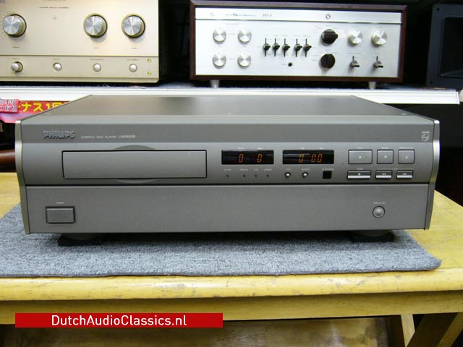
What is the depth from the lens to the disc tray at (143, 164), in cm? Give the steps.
Opposite edges: (62, 164), (206, 164)
Actual size parallel to the image plane ≈ 16.1 cm
Size in pixels = 206 - 62 = 144 px
Focal length ≈ 470 px
Depth = focal length · actual size / size in pixels = 470 · 16.1 / 144 = 52.5 cm
